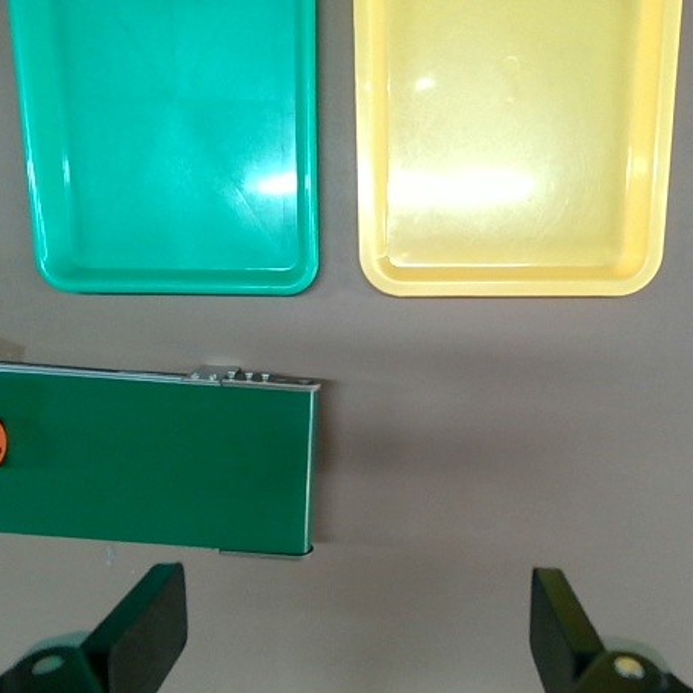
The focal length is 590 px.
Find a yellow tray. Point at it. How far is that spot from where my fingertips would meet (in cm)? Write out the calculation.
Where the fingertips would meet: at (364, 582), depth ≈ 16.4 cm
Yellow tray: at (515, 121), depth ≈ 51.5 cm
Forward = object depth - fingertip depth = 51.5 - 16.4 = 35.1 cm
Right of the fingertips ≈ 11.0 cm
Down from the fingertips ≈ -27.6 cm
Distance = √(forward² + right² + down²) = √(35.1² + 11.0² + (-27.6)²) = 46.0 cm
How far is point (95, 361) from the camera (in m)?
0.561
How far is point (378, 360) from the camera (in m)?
0.556
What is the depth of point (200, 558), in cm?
59.6
